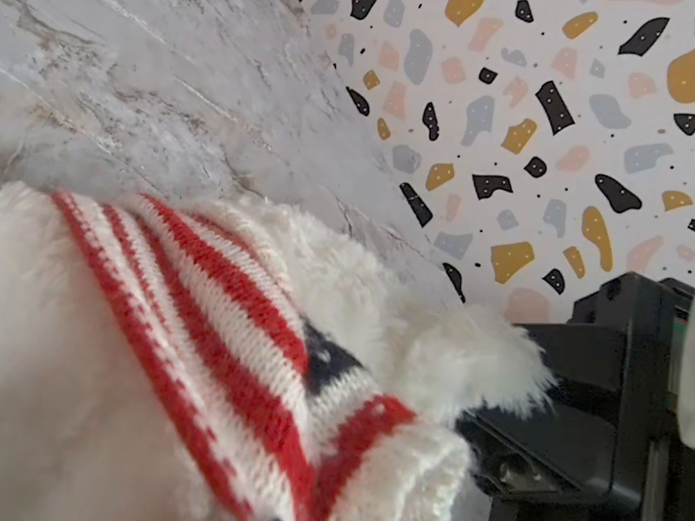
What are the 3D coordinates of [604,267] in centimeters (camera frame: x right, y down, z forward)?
(27.4, 0.3, 75.3)

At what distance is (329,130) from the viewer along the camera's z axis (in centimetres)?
66.7

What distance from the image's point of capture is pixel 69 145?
0.377 metres

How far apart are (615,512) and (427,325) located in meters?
0.074

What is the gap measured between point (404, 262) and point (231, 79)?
246 millimetres

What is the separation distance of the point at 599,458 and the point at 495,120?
0.607m

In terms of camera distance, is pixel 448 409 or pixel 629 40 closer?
pixel 448 409

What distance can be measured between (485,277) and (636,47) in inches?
11.18

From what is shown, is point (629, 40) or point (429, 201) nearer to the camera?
point (629, 40)

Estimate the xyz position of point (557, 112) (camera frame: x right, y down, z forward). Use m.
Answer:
(0.227, -0.157, 0.743)

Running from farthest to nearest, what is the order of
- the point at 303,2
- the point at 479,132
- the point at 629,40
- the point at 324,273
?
1. the point at 303,2
2. the point at 479,132
3. the point at 629,40
4. the point at 324,273

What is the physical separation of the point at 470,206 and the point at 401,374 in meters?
0.617

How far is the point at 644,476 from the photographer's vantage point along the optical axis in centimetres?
20.9

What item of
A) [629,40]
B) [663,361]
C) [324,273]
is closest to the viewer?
[324,273]

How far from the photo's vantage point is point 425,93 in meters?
0.792

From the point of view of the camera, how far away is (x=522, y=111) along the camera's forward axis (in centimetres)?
75.6

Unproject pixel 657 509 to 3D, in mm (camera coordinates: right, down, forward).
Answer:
(88, 66, 208)

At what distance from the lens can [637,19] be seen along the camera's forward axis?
0.700 meters

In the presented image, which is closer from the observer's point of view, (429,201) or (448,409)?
(448,409)

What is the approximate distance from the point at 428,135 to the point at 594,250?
0.719ft

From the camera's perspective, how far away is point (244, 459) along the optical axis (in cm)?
9.6

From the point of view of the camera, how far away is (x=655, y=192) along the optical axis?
723 millimetres

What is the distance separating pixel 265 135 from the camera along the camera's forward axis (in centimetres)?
56.2
